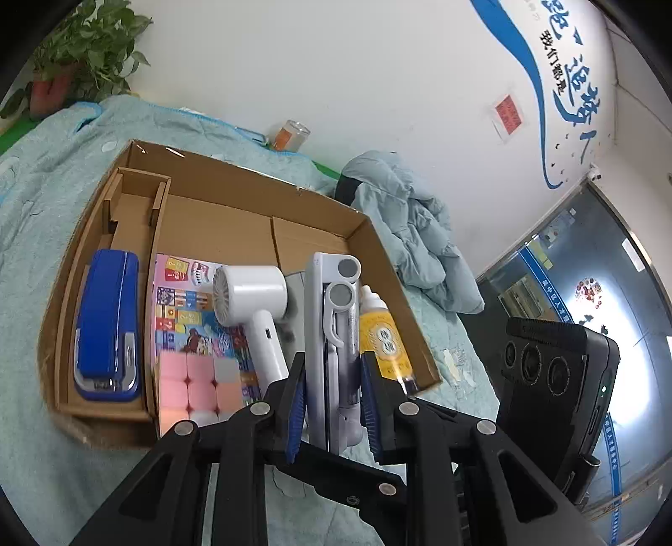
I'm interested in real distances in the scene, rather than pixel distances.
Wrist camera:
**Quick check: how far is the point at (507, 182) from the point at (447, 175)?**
Approx. 57.8 cm

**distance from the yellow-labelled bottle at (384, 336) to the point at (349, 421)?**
Approx. 19.4 cm

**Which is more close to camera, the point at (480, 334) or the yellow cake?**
I can't tell, because I don't see any yellow cake.

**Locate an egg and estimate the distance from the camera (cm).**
I don't see an egg.

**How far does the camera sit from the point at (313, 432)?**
Approx. 10.8 cm

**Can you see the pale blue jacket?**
Yes

